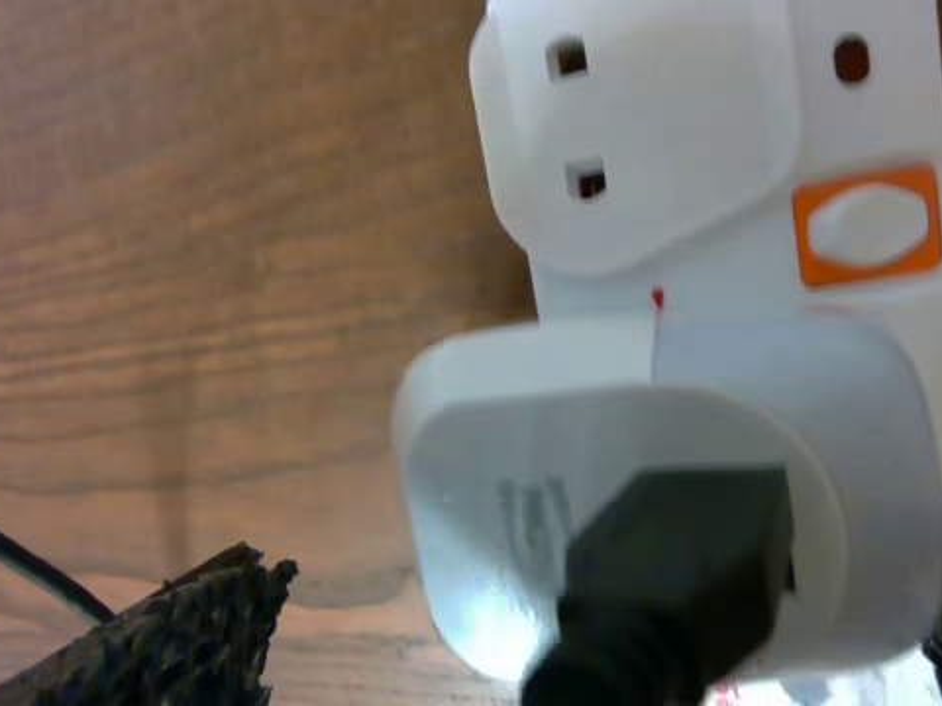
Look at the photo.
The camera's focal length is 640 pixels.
For the jaws to point directly at the socket at pixel [886, 118], the camera frame direction is up.
In the photo, the white plug at pixel [666, 452] is found to the right of the gripper.
Relative to where the jaws point in the wrist view, the white plug at pixel [666, 452] is 0.032 metres up.
Projected onto the approach axis, the distance from the fingertips to the socket at pixel [886, 118] comes to 0.023 metres.
